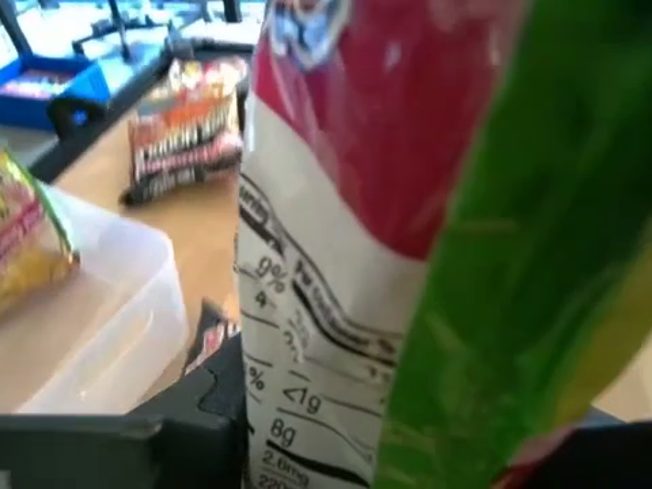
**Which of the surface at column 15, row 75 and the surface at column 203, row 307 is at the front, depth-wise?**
the surface at column 203, row 307

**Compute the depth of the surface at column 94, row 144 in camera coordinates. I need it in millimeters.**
approximately 490 millimeters

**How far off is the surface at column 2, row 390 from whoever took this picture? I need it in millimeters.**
approximately 281 millimeters

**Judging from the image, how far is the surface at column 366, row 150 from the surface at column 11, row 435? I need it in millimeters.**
approximately 43 millimeters

